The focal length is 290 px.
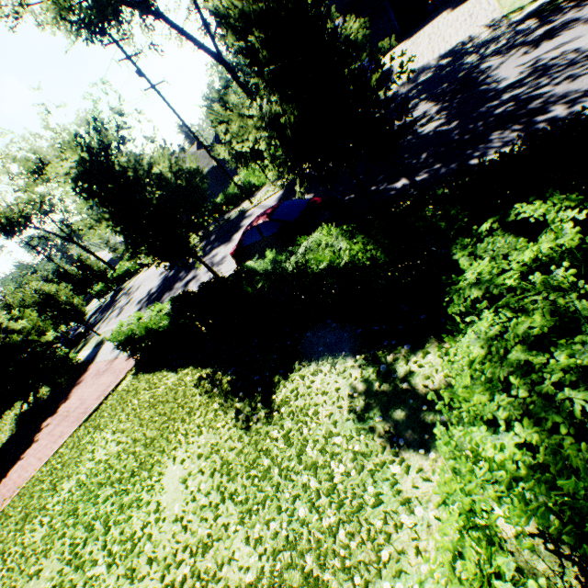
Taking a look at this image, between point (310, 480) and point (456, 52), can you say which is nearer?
point (310, 480)

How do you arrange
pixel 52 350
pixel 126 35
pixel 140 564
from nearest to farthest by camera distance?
pixel 140 564 < pixel 126 35 < pixel 52 350

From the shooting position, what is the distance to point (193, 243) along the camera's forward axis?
12.0m

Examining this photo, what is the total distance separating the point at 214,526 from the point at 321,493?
5.98 ft

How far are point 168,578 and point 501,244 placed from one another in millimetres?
6072

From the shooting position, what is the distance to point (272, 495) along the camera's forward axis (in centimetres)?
403

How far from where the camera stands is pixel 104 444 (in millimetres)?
8781

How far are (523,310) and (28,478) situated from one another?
15.4 m

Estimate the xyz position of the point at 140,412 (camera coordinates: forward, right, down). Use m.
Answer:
(8.91, -4.66, 3.60)

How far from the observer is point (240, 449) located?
5.09 m

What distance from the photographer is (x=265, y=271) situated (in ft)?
23.3

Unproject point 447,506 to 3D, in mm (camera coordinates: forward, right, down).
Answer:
(1809, 947, 1308)

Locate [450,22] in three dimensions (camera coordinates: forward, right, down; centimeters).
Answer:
(1856, 989, -1714)

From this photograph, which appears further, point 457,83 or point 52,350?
point 52,350

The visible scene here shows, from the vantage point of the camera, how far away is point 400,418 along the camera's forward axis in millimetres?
3902

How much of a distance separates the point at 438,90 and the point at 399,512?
16018mm

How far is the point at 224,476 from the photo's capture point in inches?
193

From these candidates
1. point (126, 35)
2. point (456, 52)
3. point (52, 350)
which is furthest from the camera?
point (52, 350)

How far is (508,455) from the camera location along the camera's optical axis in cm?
180

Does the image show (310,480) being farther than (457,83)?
No

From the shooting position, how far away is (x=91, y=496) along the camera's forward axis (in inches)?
266

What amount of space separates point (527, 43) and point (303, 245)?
39.5ft

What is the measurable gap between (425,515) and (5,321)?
2385 centimetres
